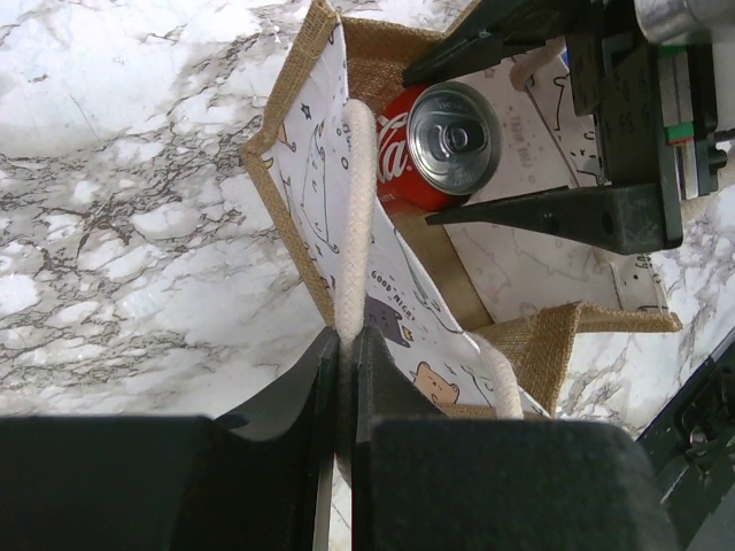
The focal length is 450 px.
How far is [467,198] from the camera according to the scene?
22.5 cm

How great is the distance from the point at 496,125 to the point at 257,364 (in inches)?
8.06

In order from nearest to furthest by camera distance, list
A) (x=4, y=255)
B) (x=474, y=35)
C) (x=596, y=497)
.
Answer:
(x=596, y=497) < (x=474, y=35) < (x=4, y=255)

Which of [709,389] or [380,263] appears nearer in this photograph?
[380,263]

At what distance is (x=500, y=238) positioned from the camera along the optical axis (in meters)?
0.329

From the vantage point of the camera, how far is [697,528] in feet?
1.537

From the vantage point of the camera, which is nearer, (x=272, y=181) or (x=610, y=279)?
(x=610, y=279)

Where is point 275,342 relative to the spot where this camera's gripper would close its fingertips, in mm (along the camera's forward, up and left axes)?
(155, -23, 58)

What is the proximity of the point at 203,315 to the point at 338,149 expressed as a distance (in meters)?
0.153

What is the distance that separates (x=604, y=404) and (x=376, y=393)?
0.428 m

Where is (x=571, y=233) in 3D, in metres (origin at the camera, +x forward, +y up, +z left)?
(0.168, 0.018, -0.075)

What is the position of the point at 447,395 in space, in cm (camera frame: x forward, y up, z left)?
(23.6, -6.0, -4.0)

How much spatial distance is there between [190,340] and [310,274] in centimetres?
8.6

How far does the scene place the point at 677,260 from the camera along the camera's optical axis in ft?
1.730

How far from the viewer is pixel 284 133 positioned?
0.813 ft

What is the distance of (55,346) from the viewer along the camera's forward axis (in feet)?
0.819

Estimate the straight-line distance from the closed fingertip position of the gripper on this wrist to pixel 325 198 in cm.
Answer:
9.6

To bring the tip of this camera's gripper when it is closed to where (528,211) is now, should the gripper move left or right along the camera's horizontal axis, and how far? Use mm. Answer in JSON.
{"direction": "right", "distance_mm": 72}

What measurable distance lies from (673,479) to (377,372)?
513 mm

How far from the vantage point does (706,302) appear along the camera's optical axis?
543mm

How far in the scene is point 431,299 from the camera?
191 millimetres

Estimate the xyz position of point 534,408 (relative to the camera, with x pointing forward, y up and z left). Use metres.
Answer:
(0.200, -0.056, -0.073)

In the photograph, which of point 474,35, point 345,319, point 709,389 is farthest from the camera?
point 709,389

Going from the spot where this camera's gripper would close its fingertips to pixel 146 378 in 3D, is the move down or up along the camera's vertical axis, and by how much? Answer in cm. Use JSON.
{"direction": "down", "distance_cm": 3.9}

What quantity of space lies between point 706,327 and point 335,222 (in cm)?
53.0

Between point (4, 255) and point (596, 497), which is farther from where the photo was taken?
point (4, 255)

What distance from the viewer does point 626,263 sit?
0.252 metres
